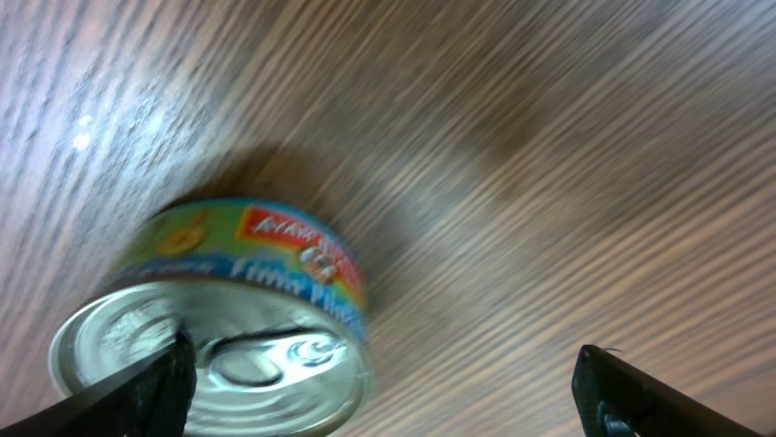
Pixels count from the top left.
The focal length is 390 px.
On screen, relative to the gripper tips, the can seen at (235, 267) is higher.
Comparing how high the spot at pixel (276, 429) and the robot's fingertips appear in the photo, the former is lower.
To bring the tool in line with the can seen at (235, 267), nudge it left.
